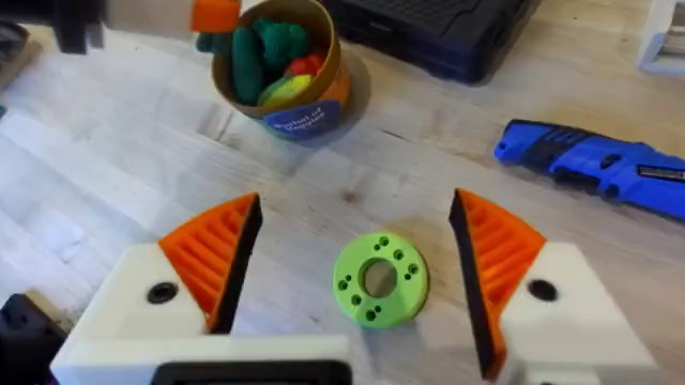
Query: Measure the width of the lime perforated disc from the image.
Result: 8.9 cm.
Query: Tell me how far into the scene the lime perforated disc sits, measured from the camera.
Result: 37.8 cm.
